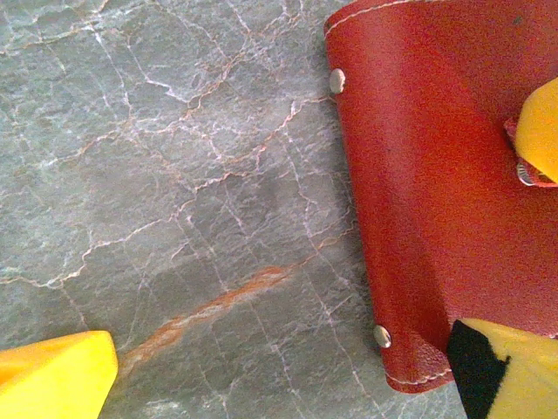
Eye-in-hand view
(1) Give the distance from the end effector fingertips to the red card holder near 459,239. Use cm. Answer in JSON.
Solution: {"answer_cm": 5.6}
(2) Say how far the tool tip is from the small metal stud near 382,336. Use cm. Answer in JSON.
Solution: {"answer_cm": 2.9}
